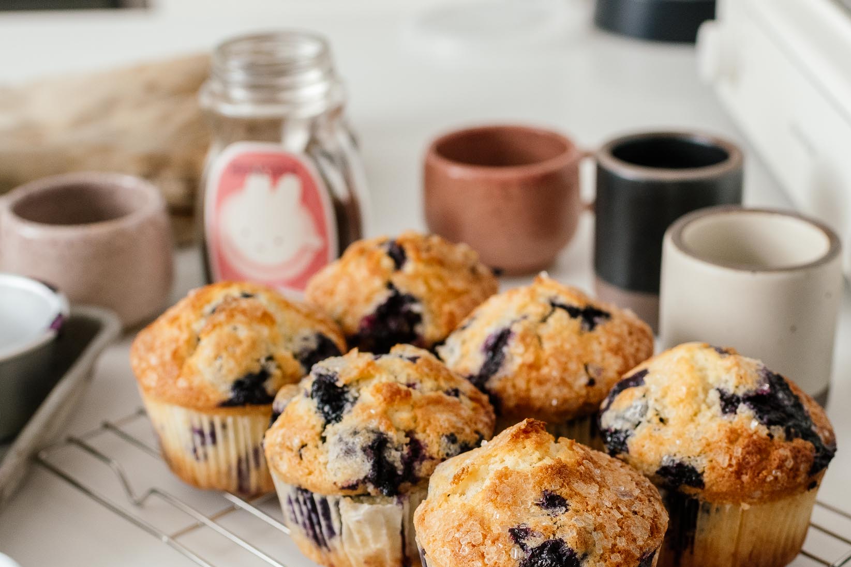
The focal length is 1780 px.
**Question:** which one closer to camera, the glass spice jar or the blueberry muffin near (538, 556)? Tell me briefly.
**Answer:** The blueberry muffin, I think.

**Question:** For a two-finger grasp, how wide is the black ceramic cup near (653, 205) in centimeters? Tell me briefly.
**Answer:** 6.4 centimetres

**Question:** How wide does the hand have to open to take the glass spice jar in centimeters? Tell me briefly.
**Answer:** About 6.6 centimetres, judging by the image.

